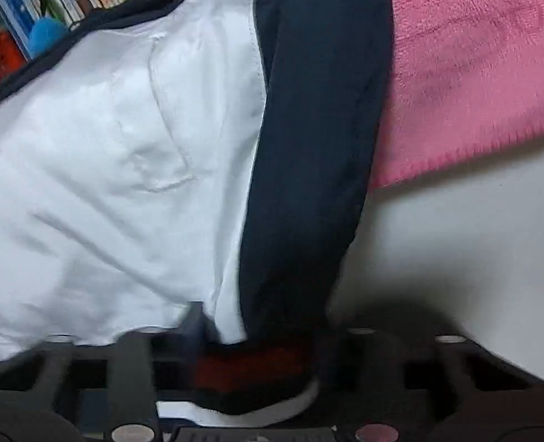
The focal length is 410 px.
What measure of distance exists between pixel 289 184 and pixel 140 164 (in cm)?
5.7

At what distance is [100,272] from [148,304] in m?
0.023

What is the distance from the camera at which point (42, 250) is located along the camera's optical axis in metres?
0.157

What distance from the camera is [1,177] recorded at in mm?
152

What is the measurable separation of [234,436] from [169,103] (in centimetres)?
10.9

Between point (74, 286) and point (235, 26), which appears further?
point (74, 286)

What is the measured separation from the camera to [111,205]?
5.86 inches

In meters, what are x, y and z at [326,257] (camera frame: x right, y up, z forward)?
(0.016, -0.011, 0.126)

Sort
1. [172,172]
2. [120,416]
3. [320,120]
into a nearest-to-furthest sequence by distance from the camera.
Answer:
[120,416]
[320,120]
[172,172]

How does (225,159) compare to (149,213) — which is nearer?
(225,159)

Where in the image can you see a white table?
(487, 244)

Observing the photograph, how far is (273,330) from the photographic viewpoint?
123 mm

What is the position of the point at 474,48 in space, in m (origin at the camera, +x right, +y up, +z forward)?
(0.073, 0.062, 0.129)

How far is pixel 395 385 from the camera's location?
7.2 cm

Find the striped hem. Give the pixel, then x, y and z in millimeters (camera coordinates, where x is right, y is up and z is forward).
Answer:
[265, 365], at (-2, -43, 121)

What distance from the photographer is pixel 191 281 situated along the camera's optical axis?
148 millimetres

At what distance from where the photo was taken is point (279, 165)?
0.397 ft

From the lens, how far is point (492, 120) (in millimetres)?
145

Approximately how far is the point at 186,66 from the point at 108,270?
0.083m
